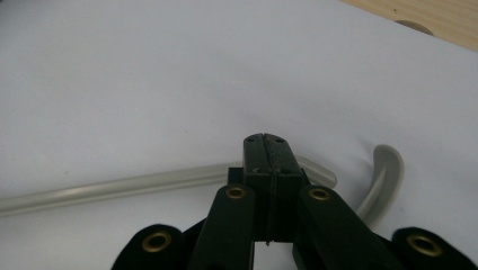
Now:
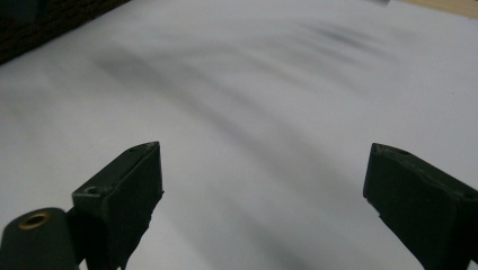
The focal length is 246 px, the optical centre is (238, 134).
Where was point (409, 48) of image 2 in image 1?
[400, 122]
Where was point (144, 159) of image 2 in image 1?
on the gripper
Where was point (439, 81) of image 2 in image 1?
[441, 195]
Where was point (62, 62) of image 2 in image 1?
out of view
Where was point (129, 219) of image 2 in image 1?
on the gripper
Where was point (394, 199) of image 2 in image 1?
on the gripper
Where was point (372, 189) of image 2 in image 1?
on the gripper
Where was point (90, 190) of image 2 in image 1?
on the gripper
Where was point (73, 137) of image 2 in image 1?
out of view
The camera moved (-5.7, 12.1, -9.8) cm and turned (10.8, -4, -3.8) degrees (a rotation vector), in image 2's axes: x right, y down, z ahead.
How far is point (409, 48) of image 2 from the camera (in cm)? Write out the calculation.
Match in image 1: (400, 122)
Lens distortion: small
With the camera's turn undone = (400, 122) rotated by (-10.8, 4, 3.8) degrees = (427, 181)
Parallax in y = 181 - 48 = 133 px
Pixels from centre = 181 - 134 = 47 px
Depth = (focal length × move down - pixels from centre × move ahead) / parallax = (246 × 12.1 - 47 × (-9.8)) / 133 = (2976.6 - (-460.6)) / 133 = 3437.2 / 133 = 25.8 cm
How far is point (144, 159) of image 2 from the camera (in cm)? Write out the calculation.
Match in image 1: it moves with the camera, so can't triangulate
Estimated depth ≈ 7.8 cm
